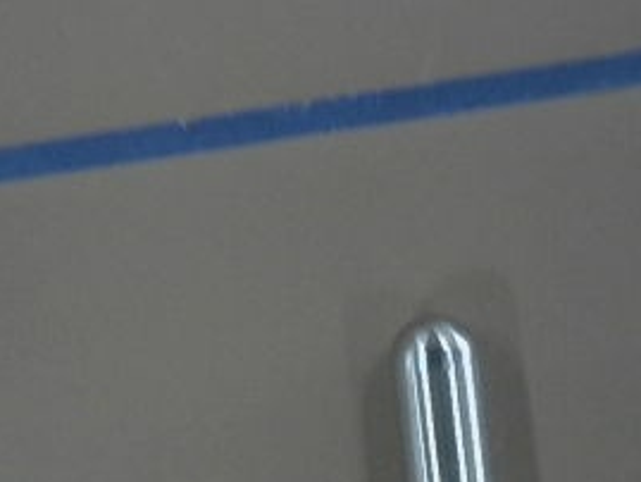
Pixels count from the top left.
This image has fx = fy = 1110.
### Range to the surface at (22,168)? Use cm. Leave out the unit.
31

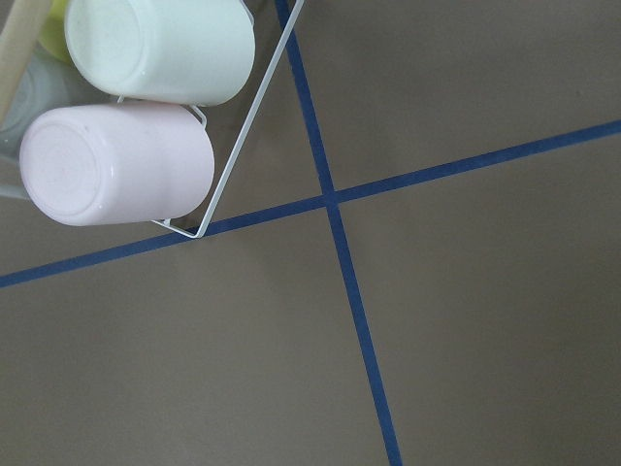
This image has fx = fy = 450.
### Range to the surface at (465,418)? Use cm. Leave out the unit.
36

